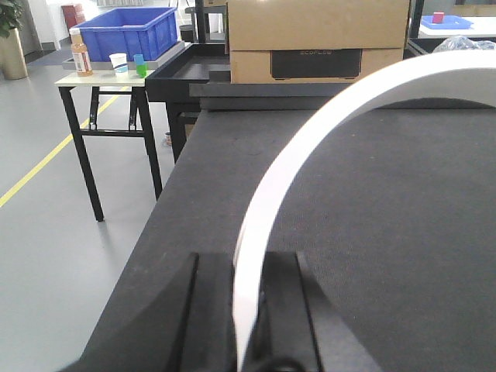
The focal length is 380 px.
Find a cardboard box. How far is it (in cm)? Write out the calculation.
Location: (357, 36)
Edge pixels: (229, 41), (404, 41)
Size in the image = 404 - 229 = 175 px
True size ≈ 45.9 cm
Depth = focal length * true size / size in the image = 380 * 45.9 / 175 = 99.7 cm
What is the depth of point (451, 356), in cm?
41.9
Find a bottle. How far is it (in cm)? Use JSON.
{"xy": [80, 50], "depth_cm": 165.7}
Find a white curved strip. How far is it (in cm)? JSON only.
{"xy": [462, 74], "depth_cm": 11.9}
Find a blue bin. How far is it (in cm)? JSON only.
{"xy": [145, 31], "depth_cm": 170.7}
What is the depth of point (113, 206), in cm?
212.2
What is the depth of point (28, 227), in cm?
199.3
